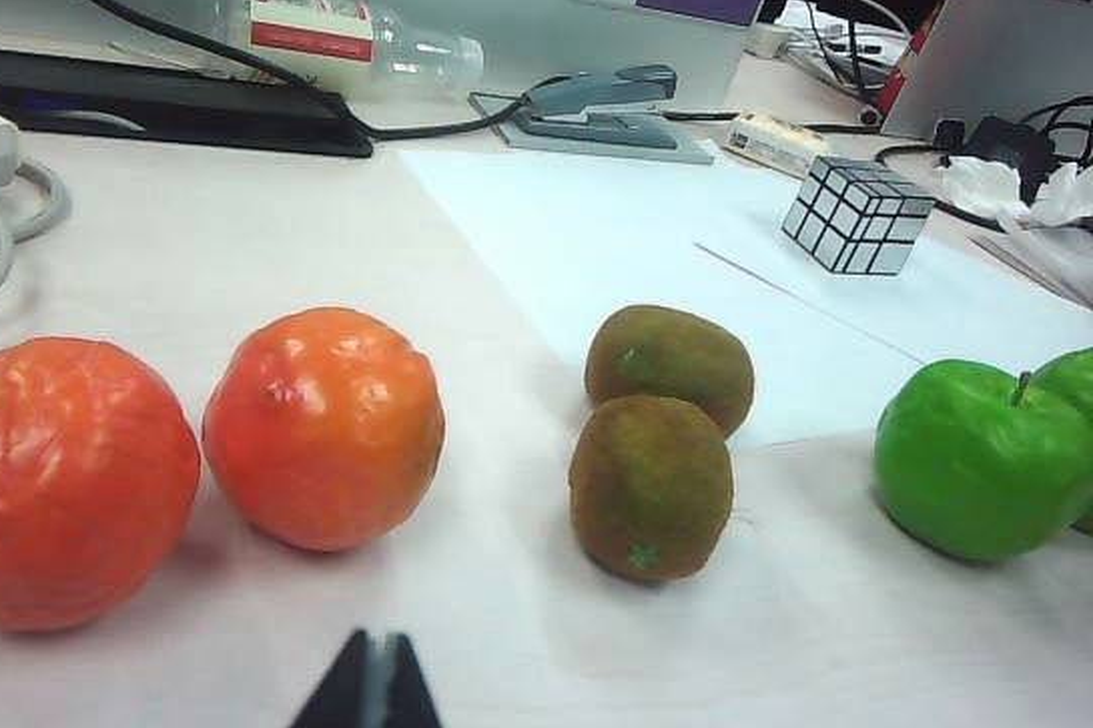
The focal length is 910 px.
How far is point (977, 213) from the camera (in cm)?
77.2
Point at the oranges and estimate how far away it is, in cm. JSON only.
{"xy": [45, 480], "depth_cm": 22.3}
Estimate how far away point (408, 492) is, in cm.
28.0
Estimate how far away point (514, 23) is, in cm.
72.1
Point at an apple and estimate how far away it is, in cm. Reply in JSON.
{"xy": [981, 458], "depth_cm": 35.0}
